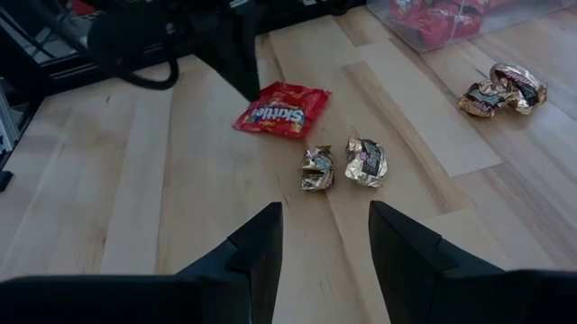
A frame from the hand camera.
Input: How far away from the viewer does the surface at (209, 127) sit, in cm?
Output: About 30.7 cm.
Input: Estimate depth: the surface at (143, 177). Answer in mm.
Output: 278 mm.
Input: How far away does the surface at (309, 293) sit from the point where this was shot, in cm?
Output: Maybe 18.5 cm.
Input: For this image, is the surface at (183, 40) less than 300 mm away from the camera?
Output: yes
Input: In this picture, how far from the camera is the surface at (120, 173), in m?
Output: The depth is 0.288 m.
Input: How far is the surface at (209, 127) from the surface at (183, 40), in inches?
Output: They're about 4.0 in apart.
